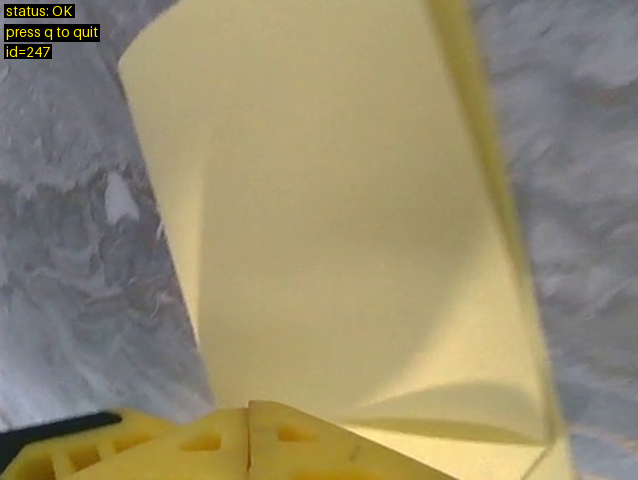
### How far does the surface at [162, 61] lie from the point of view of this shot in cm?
17.3 centimetres

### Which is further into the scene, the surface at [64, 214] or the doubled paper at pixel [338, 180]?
The surface at [64, 214]

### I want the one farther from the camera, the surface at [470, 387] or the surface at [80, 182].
The surface at [80, 182]

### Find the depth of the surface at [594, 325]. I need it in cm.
10.7 centimetres

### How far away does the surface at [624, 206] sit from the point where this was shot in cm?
10.0 centimetres

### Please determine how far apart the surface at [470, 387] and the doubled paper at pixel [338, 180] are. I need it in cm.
4.8 centimetres

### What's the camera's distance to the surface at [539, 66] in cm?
10.4 centimetres

